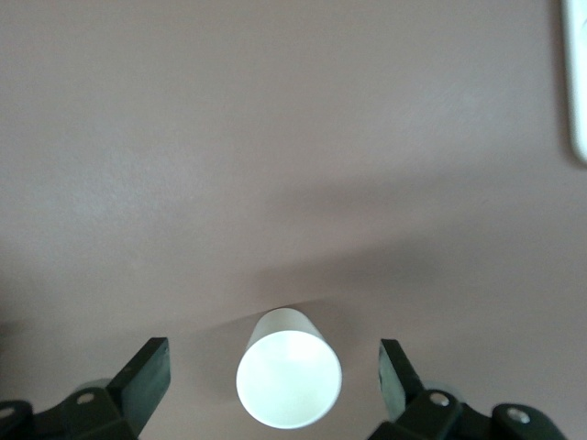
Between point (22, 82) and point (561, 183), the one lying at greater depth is point (561, 183).
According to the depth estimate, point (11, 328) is 32 cm from the camera.
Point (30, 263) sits 32 cm from the camera.
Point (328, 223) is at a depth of 34 cm.
